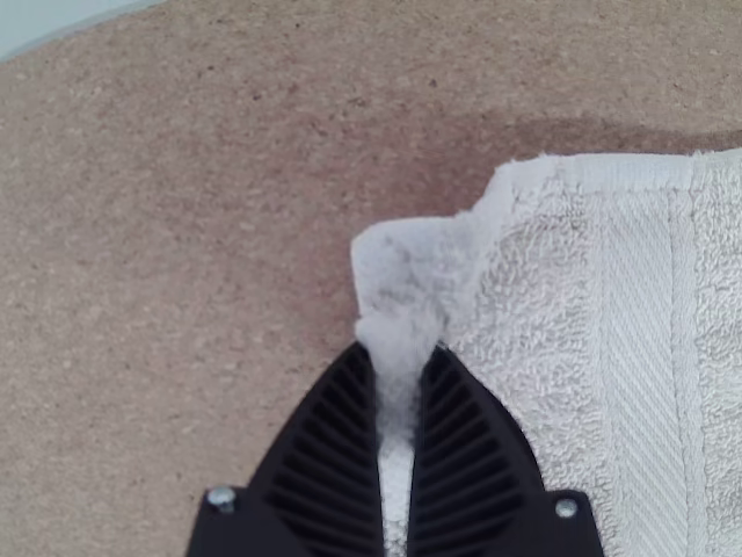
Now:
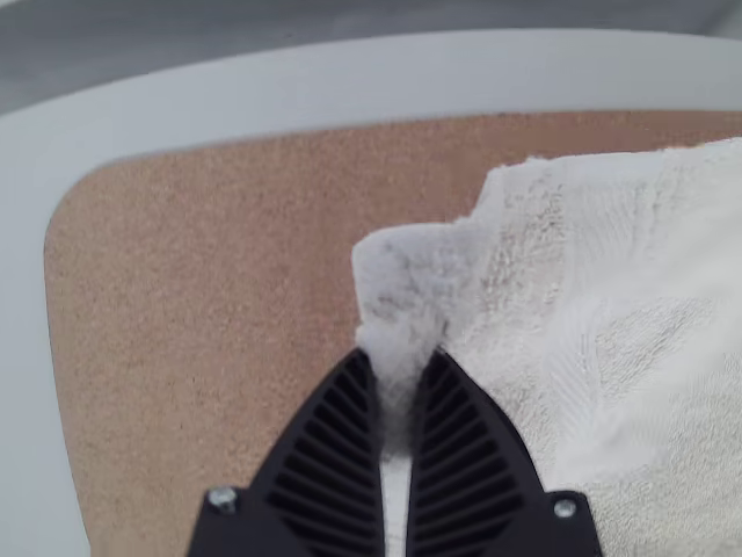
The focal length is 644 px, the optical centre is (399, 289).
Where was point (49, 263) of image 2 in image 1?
out of view
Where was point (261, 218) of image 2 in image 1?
[294, 141]
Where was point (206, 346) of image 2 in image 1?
[197, 415]
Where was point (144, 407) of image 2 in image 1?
[100, 520]
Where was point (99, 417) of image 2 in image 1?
[32, 527]
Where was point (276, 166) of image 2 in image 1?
[323, 29]
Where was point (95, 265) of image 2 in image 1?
out of view
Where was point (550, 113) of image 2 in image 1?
out of view
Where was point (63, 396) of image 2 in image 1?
out of view
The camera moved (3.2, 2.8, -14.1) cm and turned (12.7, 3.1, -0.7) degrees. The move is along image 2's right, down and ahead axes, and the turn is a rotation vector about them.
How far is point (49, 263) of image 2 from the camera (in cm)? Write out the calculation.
Match in image 1: out of view, so can't triangulate
Estimated depth: about 24.8 cm
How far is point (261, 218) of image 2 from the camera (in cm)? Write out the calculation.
Match in image 1: (294, 141)
Lens distortion: small
With the camera's turn undone = (294, 141) rotated by (-12.7, -3.1, 0.7) degrees = (262, 284)
Shift in y = 284 - 218 = 66 px
Pixels from centre = 284 - 289 = -5 px
Depth = (focal length * move down - pixels from centre * move ahead) / shift = (644 * 2.8 - (-5) * (-14.1)) / 66 = (1803.2 - 70.5) / 66 = 1732.7 / 66 = 26.3 cm
